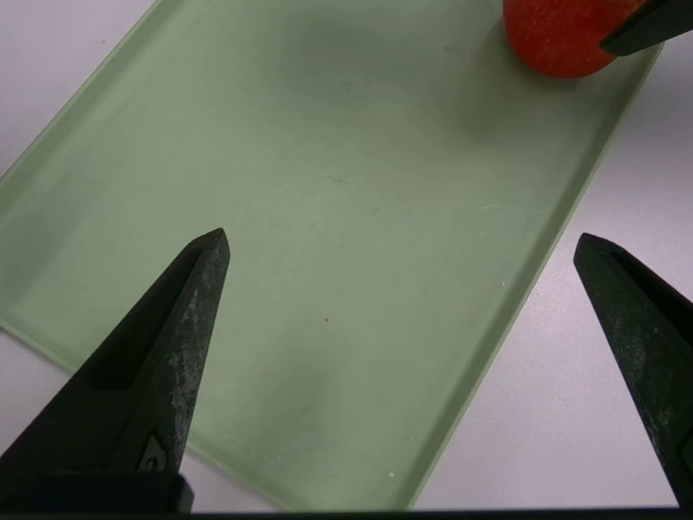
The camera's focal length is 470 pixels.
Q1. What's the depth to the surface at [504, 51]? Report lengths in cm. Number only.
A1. 29.0

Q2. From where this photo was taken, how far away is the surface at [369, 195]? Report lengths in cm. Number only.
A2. 26.8

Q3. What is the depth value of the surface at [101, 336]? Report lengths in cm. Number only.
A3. 24.8

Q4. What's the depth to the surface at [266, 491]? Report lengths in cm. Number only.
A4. 23.2

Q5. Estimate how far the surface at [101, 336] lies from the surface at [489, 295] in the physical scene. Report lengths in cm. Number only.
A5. 21.0

